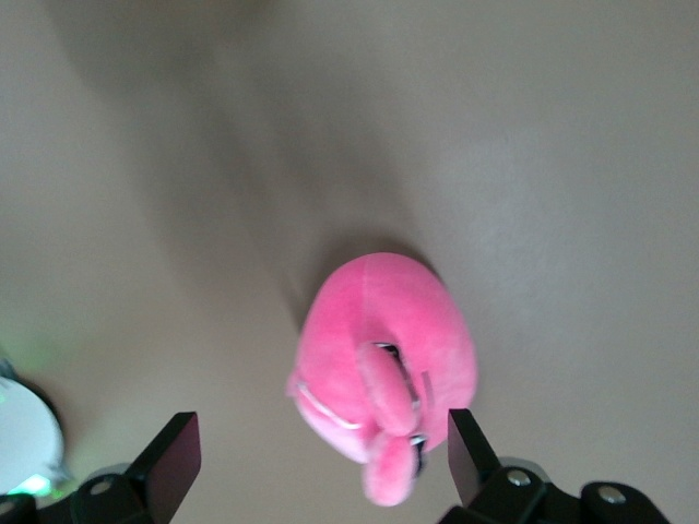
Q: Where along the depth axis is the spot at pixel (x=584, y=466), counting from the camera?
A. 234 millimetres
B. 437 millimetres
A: B
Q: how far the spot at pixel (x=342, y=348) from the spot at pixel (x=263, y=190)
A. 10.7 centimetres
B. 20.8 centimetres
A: B
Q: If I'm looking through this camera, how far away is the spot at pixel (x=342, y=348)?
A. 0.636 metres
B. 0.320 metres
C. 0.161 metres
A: B
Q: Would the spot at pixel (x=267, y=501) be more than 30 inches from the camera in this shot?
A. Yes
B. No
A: B
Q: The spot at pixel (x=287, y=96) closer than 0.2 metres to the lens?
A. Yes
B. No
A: B
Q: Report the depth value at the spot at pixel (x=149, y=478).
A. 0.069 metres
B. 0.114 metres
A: B
